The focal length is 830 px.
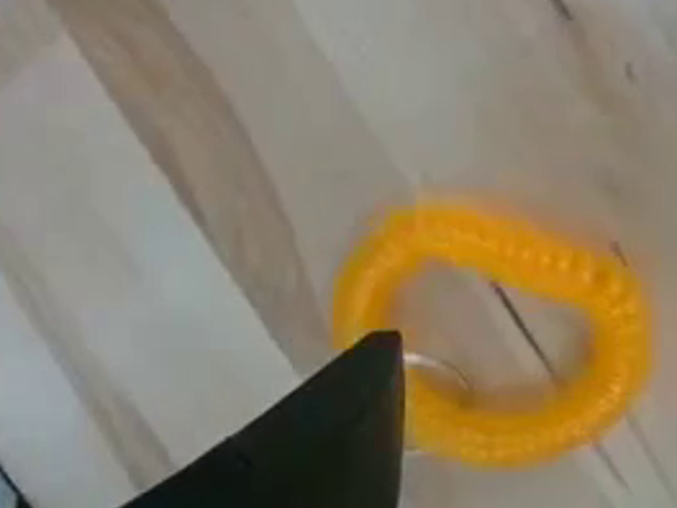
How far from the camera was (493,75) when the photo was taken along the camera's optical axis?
13.0 cm

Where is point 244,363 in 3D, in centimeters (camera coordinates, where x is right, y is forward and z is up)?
(-1.8, 17.9, -2.2)

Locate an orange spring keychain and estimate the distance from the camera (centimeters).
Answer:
(493, 370), 15.1 centimeters

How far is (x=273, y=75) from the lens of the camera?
149 millimetres

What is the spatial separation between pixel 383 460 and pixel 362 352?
0.013m

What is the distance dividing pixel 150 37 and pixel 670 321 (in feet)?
0.344

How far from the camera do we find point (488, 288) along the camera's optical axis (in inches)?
5.69

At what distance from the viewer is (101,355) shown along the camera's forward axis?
19.8 centimetres

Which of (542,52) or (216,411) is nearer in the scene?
(542,52)

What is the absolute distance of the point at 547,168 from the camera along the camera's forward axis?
13.1cm

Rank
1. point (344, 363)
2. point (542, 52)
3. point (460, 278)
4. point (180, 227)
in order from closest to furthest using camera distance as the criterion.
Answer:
point (344, 363), point (542, 52), point (460, 278), point (180, 227)

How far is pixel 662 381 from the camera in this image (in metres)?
0.135

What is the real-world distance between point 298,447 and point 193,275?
0.349 ft

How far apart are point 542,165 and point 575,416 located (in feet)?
0.148

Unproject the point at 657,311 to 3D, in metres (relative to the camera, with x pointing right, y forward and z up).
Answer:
(0.052, 0.131, -0.010)

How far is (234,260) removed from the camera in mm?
170

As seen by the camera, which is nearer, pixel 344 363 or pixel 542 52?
pixel 344 363

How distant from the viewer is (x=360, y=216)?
0.498ft
